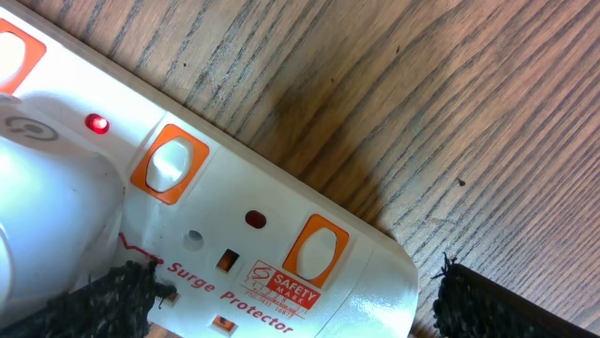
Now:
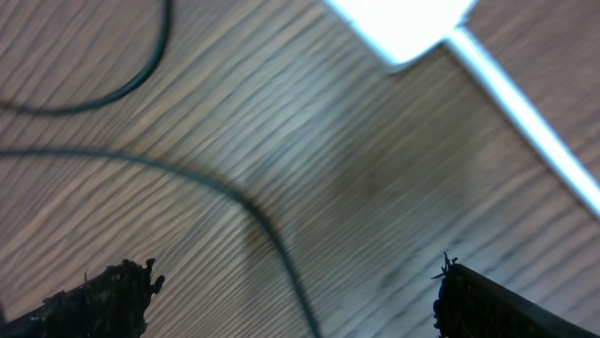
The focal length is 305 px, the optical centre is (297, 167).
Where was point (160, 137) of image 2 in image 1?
out of view
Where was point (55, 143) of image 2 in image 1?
out of view
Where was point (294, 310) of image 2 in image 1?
out of view
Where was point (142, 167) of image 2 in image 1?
out of view
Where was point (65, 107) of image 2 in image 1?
out of view
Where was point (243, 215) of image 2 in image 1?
out of view
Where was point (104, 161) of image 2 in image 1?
out of view
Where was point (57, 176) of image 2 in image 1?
out of view
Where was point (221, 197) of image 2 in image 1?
out of view
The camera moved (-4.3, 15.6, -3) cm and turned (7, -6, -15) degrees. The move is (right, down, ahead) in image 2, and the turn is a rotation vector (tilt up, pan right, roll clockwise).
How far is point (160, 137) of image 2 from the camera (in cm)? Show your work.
In image 1: out of view, so can't triangulate
Depth: about 18.1 cm
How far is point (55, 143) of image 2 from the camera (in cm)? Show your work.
In image 1: out of view, so can't triangulate
Depth: about 19.2 cm
